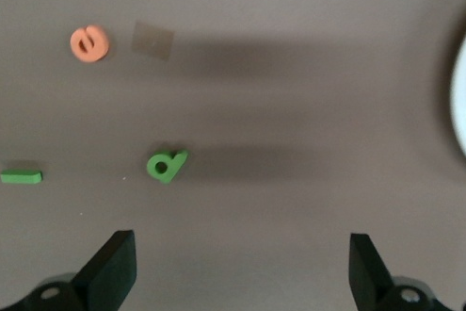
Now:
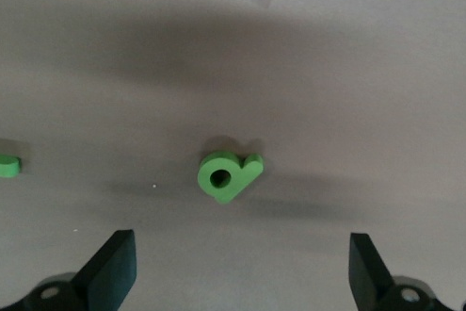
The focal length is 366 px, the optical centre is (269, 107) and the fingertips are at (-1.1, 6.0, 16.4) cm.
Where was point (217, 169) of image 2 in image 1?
[157, 162]
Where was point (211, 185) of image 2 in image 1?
[156, 172]
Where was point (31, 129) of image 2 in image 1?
[44, 152]
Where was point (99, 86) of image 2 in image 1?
[79, 120]
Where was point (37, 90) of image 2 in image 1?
[43, 128]
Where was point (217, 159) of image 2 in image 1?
[156, 155]
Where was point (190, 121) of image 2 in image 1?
[137, 134]
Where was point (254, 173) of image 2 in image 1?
[181, 161]
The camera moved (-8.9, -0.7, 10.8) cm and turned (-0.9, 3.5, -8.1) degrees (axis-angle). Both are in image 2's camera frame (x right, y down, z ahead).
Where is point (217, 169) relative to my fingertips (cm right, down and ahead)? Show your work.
Match in image 1: (157, 162)
Lens distortion: small
Without the rotation = (157, 162) rotated by (0.9, -3.5, 8.1) degrees = (126, 139)
Disparity in x = 126 - 217 = -91 px
Pixels from centre = 126 - 269 = -143 px
Depth = (focal length * move right - pixels from centre * move ahead) / disparity = (366 * (-8.9) - (-143) * 10.8) / (-91) = (-3257.4 - (-1544.4)) / (-91) = -1713 / (-91) = 18.8 cm
Right of the camera = (x - centre x) * depth / focal length = (217 - 269) * 18.8 / 366 = -2.7 cm
Down from the camera = (y - centre y) * depth / focal length = (169 - 107) * 18.8 / 366 = 3.2 cm
Offset = (right, down, depth) - fingertips = (-2.7, 3.2, 18.8) - (-1.1, 6.0, 16.4) = (-1.6, -2.8, 2.4) cm
Is that point where the fingertips would close? no
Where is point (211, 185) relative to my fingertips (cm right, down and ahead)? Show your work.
Match in image 1: (156, 172)
Lens distortion: small
Without the rotation = (156, 172) rotated by (0.9, -3.5, 8.1) degrees = (124, 149)
Disparity in x = 124 - 211 = -87 px
Pixels from centre = 124 - 269 = -145 px
Depth = (focal length * move right - pixels from centre * move ahead) / disparity = (366 * (-8.9) - (-145) * 10.8) / (-87) = (-3257.4 - (-1566)) / (-87) = -1691.4 / (-87) = 19.4 cm
Right of the camera = (x - centre x) * depth / focal length = (211 - 269) * 19.4 / 366 = -3.1 cm
Down from the camera = (y - centre y) * depth / focal length = (185 - 107) * 19.4 / 366 = 4.1 cm
Offset = (right, down, depth) - fingertips = (-3.1, 4.1, 19.4) - (-1.1, 6.0, 16.4) = (-2.0, -1.9, 3.0) cm
Is that point where the fingertips would close? no
